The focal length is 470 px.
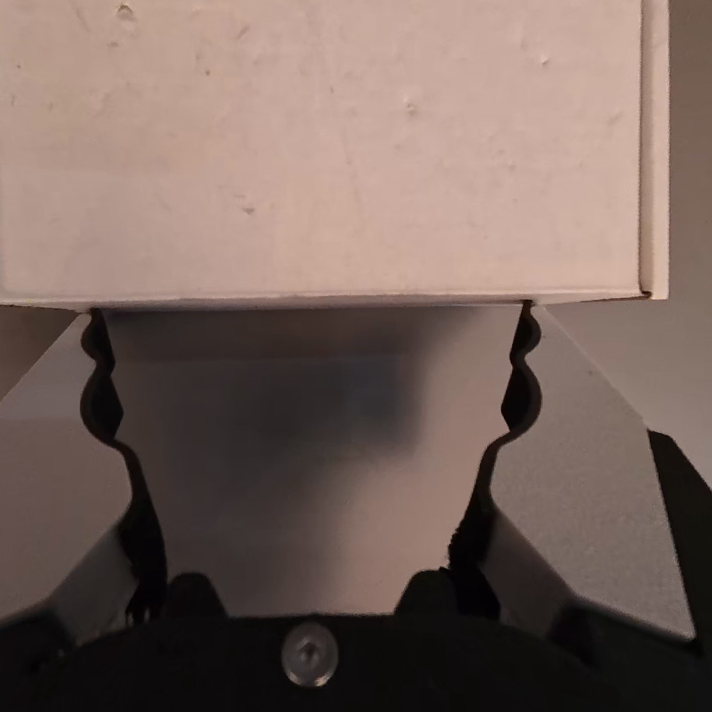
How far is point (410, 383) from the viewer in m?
0.165

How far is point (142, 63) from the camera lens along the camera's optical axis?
3.61 inches

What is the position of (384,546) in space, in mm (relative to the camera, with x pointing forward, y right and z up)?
(168, 9, -65)

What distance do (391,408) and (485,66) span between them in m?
0.104

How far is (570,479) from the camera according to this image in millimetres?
79

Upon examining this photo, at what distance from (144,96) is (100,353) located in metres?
0.060

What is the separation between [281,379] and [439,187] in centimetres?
8.1

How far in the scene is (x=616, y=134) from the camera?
112mm

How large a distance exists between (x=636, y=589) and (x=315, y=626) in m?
0.041

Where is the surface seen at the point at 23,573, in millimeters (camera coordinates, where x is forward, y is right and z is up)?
(60, -44, -28)

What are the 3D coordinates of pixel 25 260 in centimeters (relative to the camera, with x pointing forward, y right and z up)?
(9.1, -6.9, 2.0)

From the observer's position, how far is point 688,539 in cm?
7.1

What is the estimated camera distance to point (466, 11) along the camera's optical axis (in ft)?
0.338

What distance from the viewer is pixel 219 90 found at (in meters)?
0.095

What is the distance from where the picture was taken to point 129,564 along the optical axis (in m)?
0.069

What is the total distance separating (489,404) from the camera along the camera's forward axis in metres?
0.171
